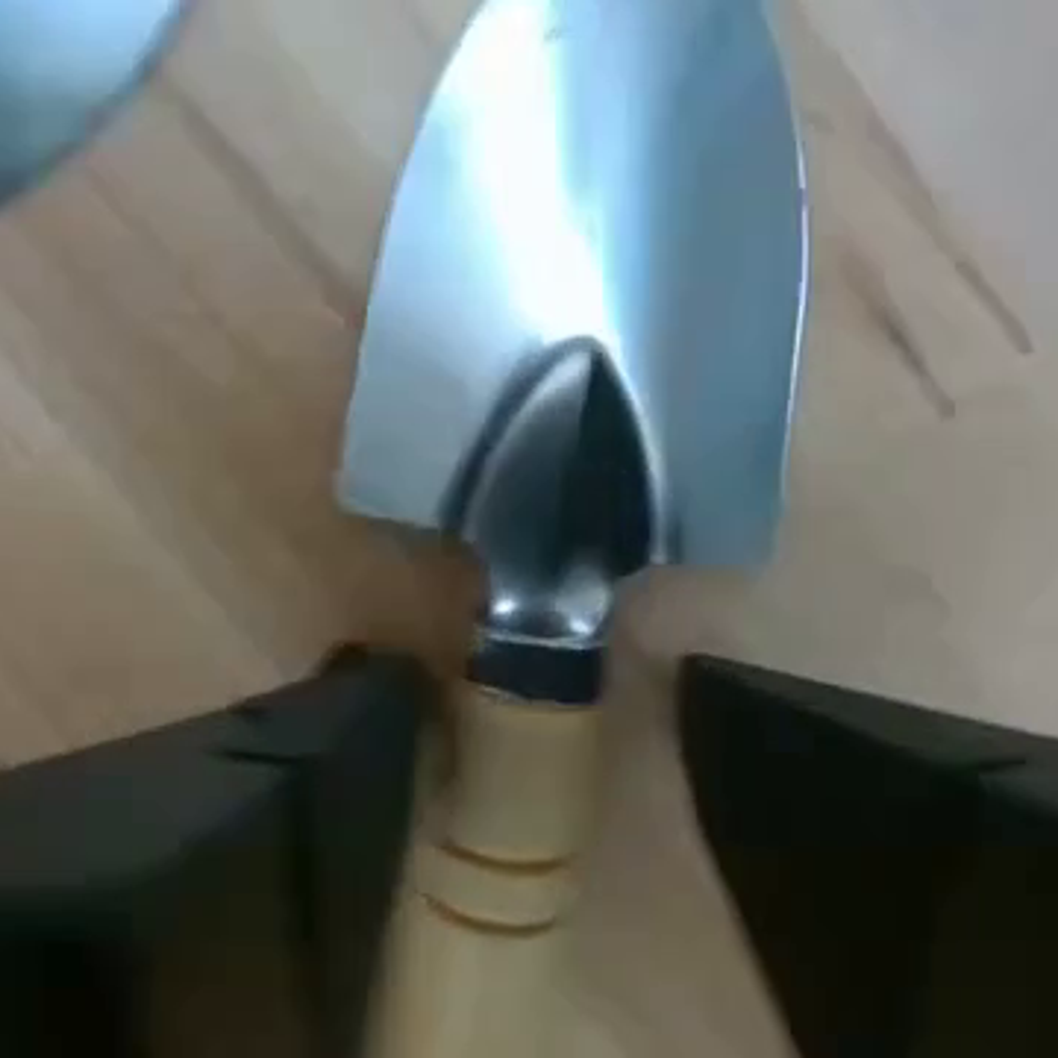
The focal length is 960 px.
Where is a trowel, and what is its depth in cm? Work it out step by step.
Location: (583, 327)
Endpoints: (342, 500), (762, 553)
Apparent size = √((762 − 342)² + (553 − 500)²) = 423 px
Physical size ≈ 4.2 cm
Depth = focal length × physical size / apparent size = 960 × 4.2 / 423 = 9.5 cm
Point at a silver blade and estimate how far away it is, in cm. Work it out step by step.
Location: (595, 230)
Endpoints: (383, 245), (800, 297)
Apparent size = √((800 − 383)² + (297 − 245)²) = 420 px
Physical size ≈ 4.0 cm
Depth = focal length × physical size / apparent size = 960 × 4.0 / 420 = 9.1 cm
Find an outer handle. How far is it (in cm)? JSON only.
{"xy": [471, 971], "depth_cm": 10.0}
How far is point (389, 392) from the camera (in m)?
0.092
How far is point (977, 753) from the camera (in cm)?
6.3
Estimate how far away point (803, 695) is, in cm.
7.9
